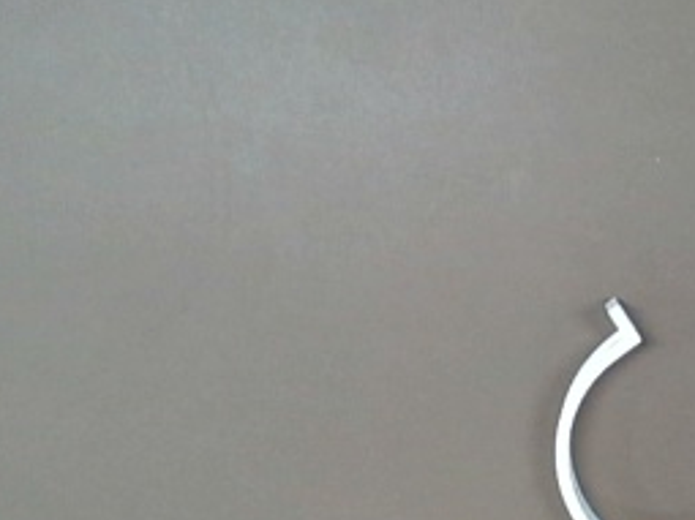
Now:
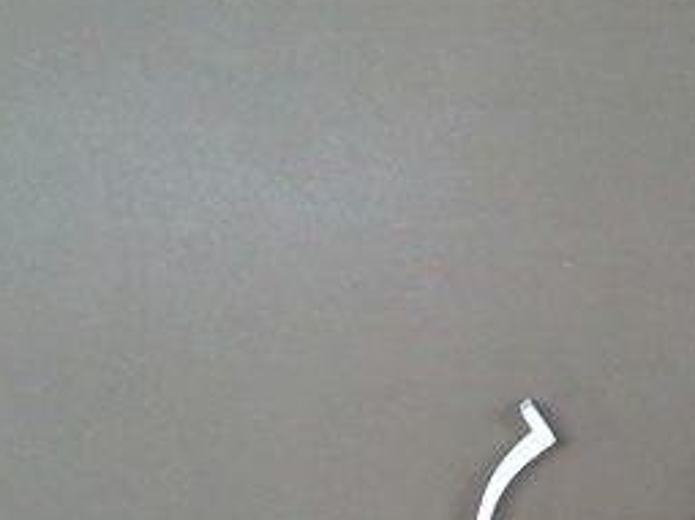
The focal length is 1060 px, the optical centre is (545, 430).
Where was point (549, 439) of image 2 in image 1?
[634, 339]
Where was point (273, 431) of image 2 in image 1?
[357, 327]
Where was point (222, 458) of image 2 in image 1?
[306, 353]
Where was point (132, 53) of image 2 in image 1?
out of view
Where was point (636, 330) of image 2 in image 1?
out of view
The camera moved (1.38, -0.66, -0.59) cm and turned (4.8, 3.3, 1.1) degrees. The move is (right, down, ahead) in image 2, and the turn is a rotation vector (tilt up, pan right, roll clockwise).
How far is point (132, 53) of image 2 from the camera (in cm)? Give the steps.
In image 1: out of view, so can't triangulate
Depth ≈ 60.6 cm
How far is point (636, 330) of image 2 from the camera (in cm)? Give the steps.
In image 1: out of view, so can't triangulate
Depth ≈ 62.1 cm
